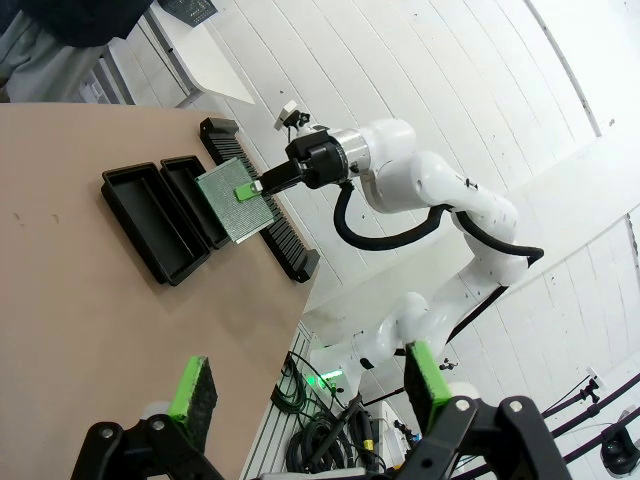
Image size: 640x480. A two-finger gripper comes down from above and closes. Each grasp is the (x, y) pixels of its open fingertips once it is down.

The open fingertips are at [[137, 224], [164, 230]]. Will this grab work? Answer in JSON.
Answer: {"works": false, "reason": "misses"}

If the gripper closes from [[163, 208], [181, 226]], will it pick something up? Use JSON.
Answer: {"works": false, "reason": "too_narrow"}

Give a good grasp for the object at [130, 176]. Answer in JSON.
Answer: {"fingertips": [[109, 168], [124, 192]]}

